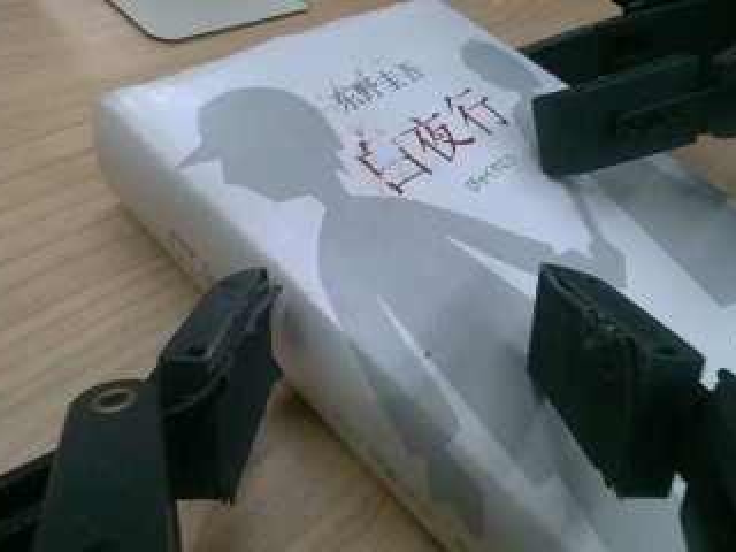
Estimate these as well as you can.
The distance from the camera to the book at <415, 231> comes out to 11 centimetres.
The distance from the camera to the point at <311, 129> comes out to 12 centimetres.
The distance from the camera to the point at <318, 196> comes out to 10 centimetres.
